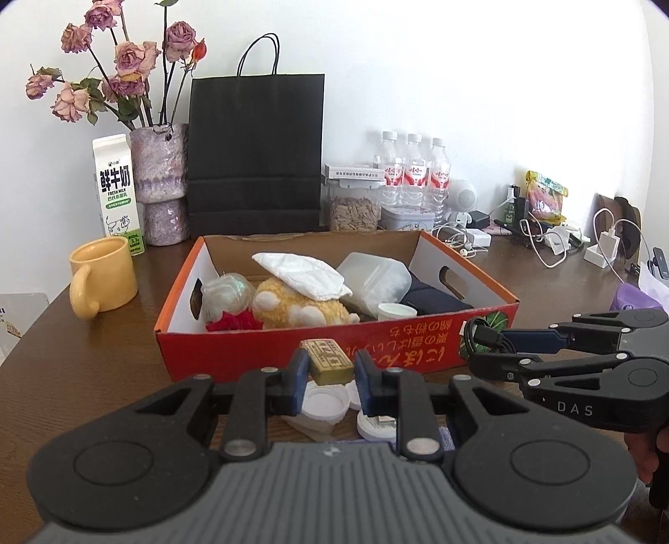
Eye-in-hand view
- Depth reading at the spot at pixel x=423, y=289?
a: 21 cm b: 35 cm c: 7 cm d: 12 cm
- b
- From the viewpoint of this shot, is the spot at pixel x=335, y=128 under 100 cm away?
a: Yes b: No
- a
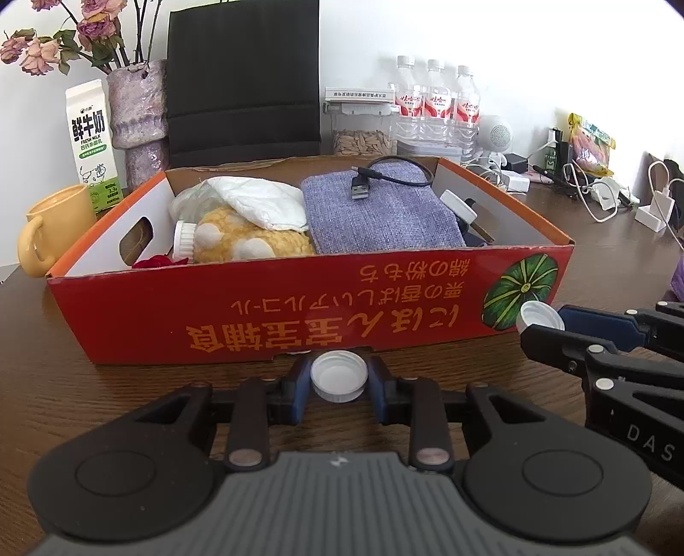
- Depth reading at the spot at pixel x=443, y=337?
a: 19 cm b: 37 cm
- a
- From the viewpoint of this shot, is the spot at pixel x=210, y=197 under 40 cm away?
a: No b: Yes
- b
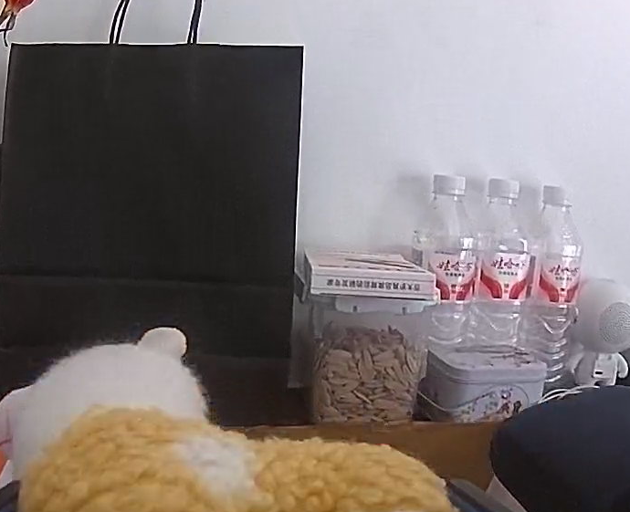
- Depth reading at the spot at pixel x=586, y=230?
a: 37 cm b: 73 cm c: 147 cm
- b
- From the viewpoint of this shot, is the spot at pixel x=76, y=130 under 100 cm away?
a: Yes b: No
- a
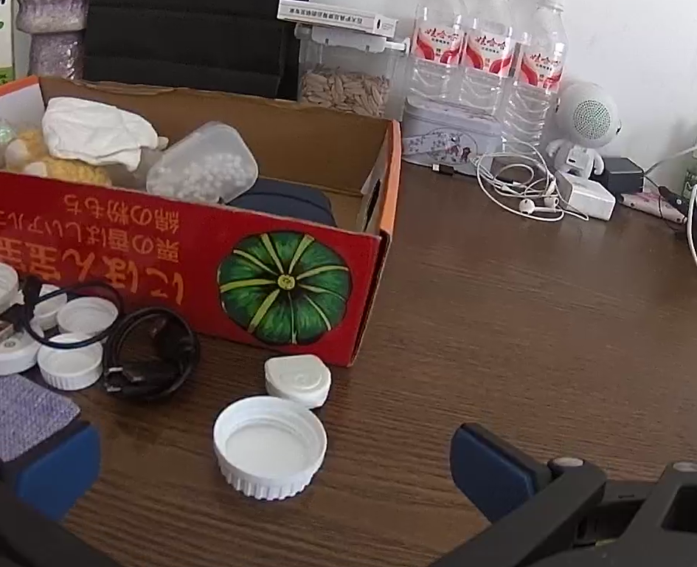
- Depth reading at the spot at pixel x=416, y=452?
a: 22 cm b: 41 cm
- a
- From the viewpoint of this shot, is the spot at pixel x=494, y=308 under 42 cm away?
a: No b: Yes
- b
